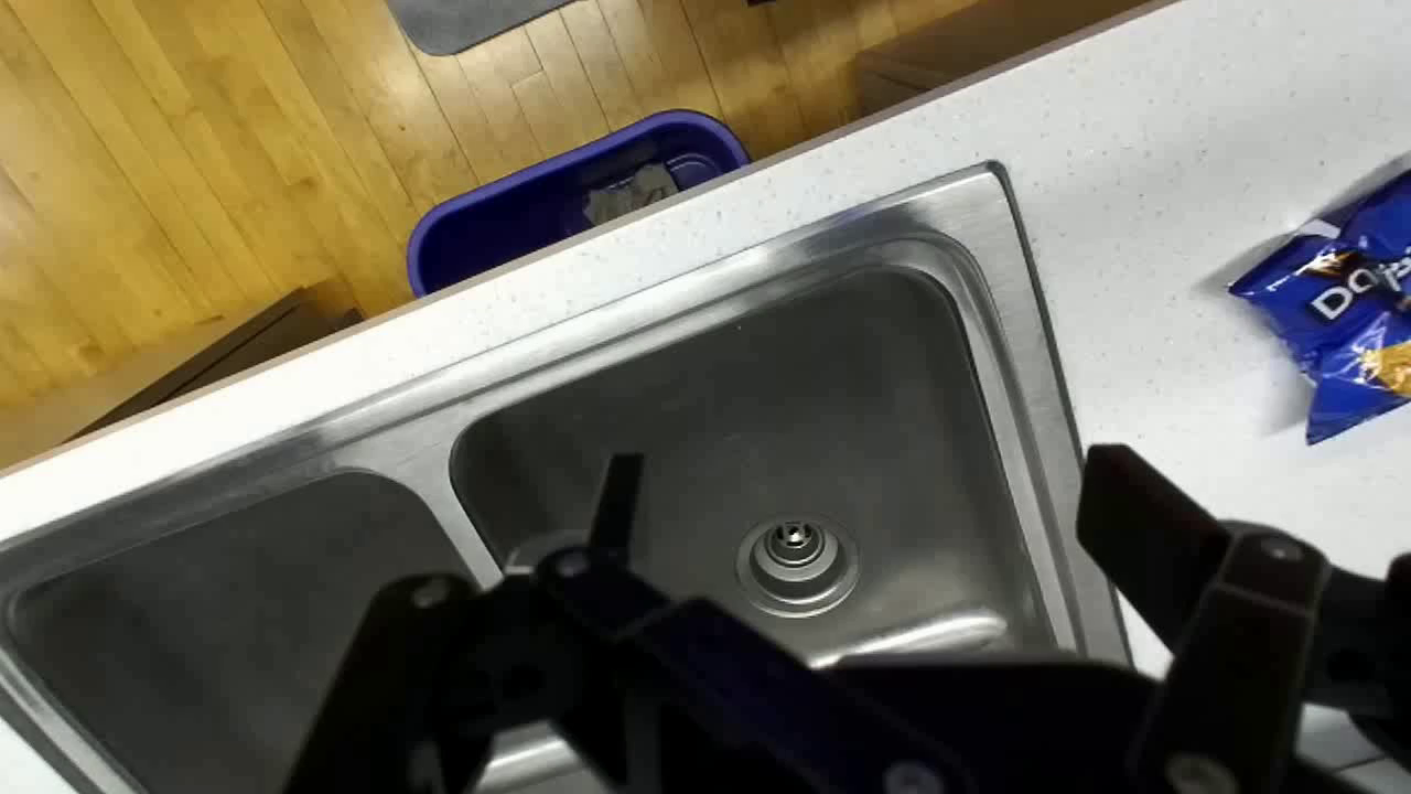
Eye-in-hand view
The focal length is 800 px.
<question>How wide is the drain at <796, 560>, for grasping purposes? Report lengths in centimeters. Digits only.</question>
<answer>11.1</answer>
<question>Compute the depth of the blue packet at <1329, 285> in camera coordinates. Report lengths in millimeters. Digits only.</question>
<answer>447</answer>
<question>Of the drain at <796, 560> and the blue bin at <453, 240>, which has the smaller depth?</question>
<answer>drain</answer>
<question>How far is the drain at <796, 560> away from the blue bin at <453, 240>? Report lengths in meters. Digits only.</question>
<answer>0.522</answer>
